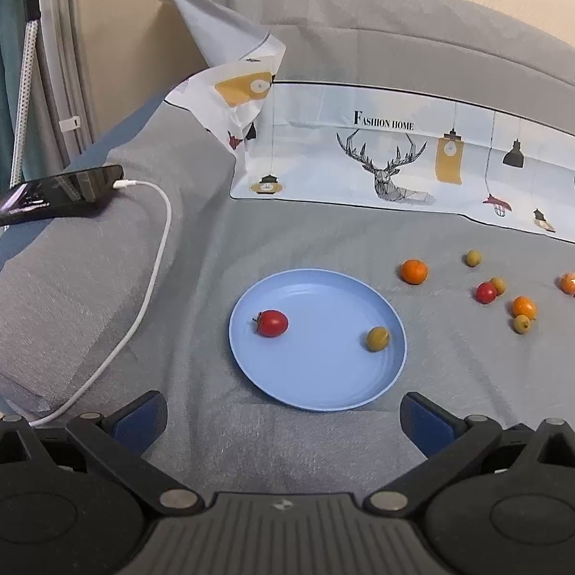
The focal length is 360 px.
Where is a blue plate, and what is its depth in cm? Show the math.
Location: (320, 386)
Opposite edges: (228, 340), (406, 340)
Size in the image = 406 - 228 = 178 px
Actual size ≈ 19.9 cm
Distance from the camera = focal length · actual size / size in the image = 360 · 19.9 / 178 = 40.2 cm
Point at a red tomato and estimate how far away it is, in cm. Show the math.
Location: (271, 322)
Opposite edges: (255, 325), (288, 321)
Size in the image = √((288 - 255)² + (325 - 321)²) = 33 px
Actual size ≈ 3.7 cm
Distance from the camera = focal length · actual size / size in the image = 360 · 3.7 / 33 = 40.4 cm
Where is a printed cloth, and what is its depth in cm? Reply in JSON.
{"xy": [440, 170], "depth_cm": 69.0}
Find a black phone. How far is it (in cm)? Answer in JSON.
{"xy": [56, 195], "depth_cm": 28.8}
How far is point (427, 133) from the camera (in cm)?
64.7
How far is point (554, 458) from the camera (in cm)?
7.3
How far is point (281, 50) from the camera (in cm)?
53.4
